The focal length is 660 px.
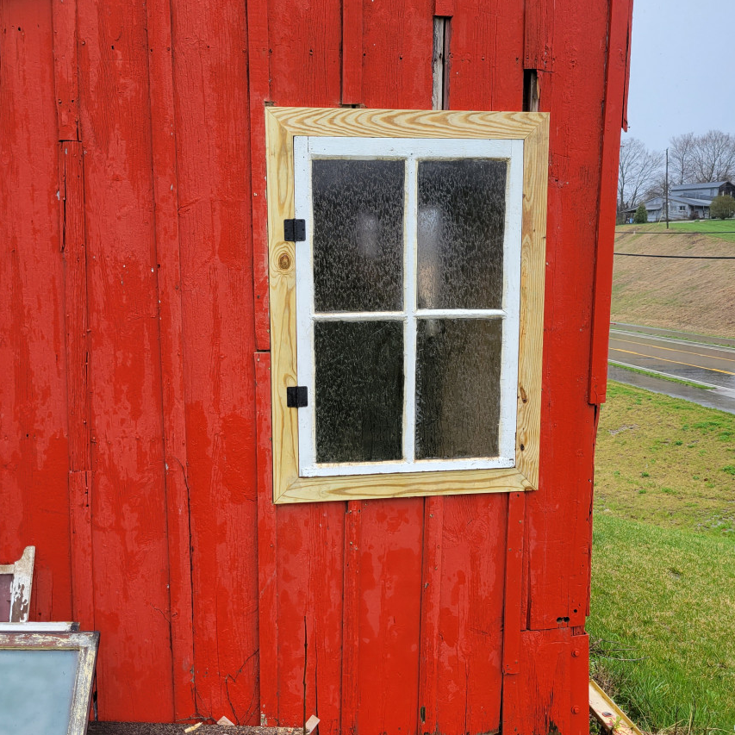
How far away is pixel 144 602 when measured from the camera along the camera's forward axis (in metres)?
2.46

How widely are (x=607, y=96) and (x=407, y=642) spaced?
223cm

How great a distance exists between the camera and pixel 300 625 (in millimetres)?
2529

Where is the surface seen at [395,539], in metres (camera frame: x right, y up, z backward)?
(0.11, -0.66, -2.53)

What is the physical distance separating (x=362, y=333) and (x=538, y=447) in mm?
825

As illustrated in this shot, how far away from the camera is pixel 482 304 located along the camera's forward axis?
249 cm

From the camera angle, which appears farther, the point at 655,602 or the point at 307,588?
the point at 655,602

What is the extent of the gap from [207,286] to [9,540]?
116 centimetres

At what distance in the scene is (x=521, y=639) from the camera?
2.65m

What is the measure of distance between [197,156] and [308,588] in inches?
64.4

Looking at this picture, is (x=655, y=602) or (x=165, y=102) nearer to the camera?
(x=165, y=102)

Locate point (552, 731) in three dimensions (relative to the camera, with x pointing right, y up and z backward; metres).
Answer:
(0.76, -1.49, -2.70)

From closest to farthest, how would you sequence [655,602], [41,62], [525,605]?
[41,62]
[525,605]
[655,602]

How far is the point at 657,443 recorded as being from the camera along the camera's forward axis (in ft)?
45.1

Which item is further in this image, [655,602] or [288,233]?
[655,602]

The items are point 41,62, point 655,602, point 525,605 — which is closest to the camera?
point 41,62

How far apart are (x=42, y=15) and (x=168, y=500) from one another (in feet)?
5.66

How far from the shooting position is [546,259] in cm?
251

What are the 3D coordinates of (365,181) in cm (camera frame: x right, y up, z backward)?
(-1, 66, -236)

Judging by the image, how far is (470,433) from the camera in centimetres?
254

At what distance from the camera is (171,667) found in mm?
2491

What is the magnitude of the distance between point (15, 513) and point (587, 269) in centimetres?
231

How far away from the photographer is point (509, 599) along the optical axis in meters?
2.61
